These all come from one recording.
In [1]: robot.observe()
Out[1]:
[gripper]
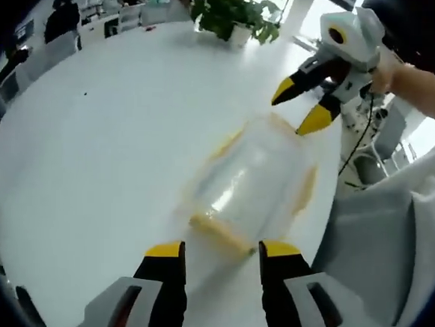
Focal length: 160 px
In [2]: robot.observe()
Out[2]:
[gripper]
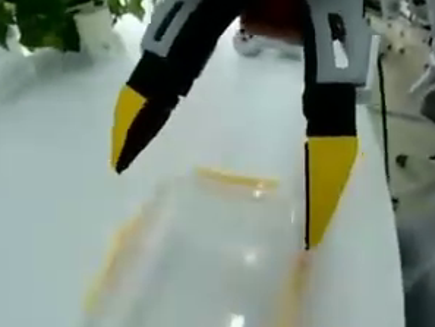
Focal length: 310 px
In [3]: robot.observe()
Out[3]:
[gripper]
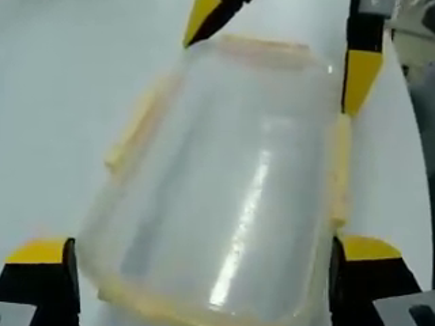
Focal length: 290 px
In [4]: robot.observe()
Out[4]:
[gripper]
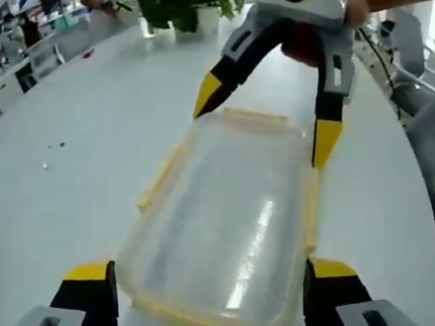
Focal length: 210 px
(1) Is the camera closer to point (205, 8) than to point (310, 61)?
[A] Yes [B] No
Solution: B
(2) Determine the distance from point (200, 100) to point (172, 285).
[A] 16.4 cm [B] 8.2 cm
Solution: A
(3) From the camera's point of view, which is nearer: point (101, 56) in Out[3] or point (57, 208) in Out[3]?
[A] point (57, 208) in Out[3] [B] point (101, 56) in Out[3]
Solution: A
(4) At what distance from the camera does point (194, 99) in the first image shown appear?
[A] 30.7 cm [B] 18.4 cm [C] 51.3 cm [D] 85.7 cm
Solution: A
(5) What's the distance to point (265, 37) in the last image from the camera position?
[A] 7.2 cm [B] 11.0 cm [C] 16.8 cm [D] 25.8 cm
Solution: C
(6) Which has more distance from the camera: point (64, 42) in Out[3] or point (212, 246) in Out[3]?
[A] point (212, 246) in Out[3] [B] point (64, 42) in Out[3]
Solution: B
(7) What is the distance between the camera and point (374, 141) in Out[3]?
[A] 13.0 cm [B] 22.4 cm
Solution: B
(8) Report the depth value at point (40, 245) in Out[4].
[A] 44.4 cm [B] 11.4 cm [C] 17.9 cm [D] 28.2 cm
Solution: C
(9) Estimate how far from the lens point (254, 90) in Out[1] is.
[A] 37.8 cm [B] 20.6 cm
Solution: A
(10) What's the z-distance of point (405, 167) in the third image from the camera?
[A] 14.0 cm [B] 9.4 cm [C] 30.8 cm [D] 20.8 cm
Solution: D
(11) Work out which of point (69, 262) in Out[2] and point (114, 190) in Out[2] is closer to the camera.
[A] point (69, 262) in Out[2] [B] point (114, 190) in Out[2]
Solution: A
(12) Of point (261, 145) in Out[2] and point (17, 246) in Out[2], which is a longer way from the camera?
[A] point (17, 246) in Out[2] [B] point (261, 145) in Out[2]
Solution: B
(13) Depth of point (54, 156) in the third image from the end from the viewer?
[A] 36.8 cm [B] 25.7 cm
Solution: A
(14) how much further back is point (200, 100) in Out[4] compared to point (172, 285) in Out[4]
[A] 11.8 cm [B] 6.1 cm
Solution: B
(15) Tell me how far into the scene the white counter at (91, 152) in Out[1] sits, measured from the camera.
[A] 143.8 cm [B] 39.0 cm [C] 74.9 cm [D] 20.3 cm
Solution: D
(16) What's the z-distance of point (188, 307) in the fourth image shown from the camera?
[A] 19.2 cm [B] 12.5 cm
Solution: B
